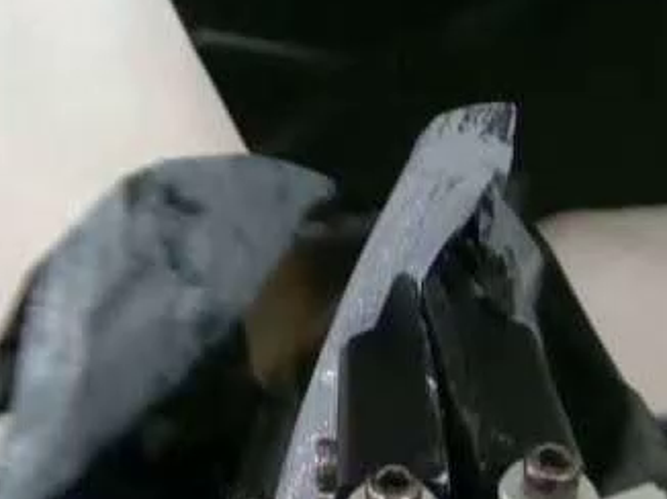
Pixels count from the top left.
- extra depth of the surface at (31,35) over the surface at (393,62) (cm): 12.3
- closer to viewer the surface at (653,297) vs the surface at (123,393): surface at (123,393)
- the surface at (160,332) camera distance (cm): 23.3
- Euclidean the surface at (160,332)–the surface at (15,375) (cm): 5.0
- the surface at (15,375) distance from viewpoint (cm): 22.9
